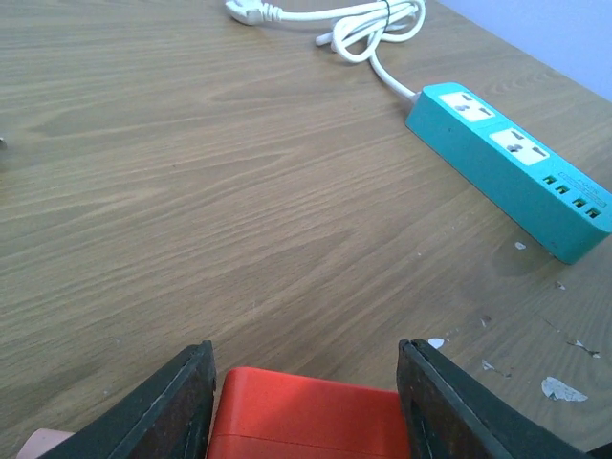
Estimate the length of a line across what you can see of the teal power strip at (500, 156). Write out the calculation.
True size ~ 15.4 cm
Opposite edges: (422, 91), (601, 240)
Size in the image = sqrt((601 - 422)**2 + (240 - 91)**2) = 233 px
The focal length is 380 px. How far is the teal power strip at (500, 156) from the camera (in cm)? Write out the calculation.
Depth = focal length * true size / size in the image = 380 * 15.4 / 233 = 25.1 cm
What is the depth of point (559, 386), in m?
0.177
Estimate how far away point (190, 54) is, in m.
0.301
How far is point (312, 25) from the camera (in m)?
0.396
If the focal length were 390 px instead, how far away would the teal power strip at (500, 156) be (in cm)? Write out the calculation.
Depth = focal length * true size / size in the image = 390 * 15.4 / 233 = 25.8 cm
